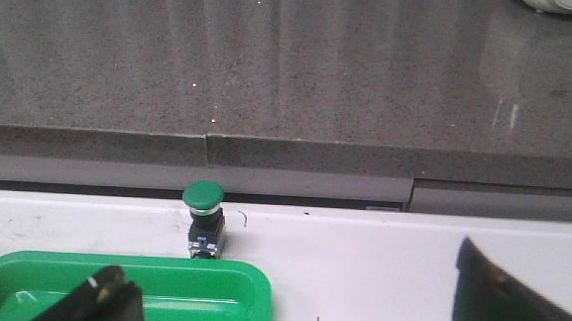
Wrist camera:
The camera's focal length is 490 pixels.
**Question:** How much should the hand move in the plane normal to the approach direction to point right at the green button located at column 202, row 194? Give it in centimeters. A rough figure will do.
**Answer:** 8 left, then 12 down

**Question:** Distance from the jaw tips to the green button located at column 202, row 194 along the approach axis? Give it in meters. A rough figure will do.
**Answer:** 0.32

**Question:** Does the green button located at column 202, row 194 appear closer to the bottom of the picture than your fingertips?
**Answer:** no

